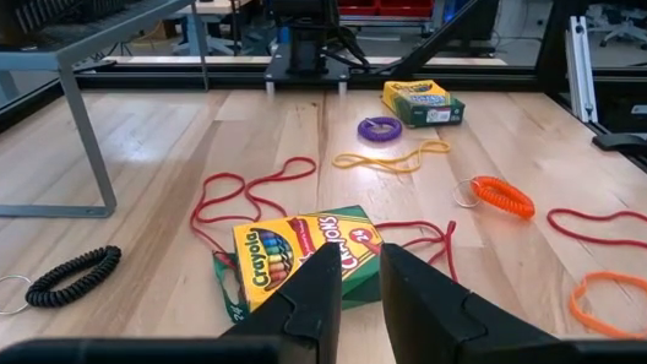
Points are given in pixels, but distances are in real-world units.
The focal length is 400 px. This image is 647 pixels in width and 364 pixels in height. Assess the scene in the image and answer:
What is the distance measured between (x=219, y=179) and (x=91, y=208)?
11.3 centimetres

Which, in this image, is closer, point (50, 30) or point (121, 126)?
point (50, 30)

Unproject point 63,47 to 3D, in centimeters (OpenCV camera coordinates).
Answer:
(-18.0, -9.3, 27.7)

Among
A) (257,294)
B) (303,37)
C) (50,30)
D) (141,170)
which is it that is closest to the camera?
(257,294)

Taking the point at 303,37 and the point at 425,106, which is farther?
the point at 303,37

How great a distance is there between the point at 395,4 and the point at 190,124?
11.450 ft

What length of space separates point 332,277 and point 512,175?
0.362m

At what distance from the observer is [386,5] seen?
139.53 inches

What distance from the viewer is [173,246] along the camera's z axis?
0.997 ft

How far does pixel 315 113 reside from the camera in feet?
1.734

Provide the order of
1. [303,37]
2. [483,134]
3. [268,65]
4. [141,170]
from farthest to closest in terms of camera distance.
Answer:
[268,65]
[303,37]
[483,134]
[141,170]

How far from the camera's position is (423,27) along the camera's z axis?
360.6cm

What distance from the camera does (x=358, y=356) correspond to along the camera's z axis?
223 mm

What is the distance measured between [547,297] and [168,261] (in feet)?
0.871

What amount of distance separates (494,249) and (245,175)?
23.5 cm

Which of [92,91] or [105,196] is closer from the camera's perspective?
[105,196]

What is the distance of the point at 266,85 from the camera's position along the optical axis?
0.597 metres

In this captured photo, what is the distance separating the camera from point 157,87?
607 millimetres

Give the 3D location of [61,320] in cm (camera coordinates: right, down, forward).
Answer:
(-16.4, 8.7, 24.5)

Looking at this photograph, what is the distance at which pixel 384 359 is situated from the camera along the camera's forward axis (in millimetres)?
222

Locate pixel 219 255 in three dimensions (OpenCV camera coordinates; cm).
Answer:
(-7.5, 5.3, 28.7)

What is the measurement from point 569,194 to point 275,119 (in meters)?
0.338

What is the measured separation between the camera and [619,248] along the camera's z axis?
30.1 cm
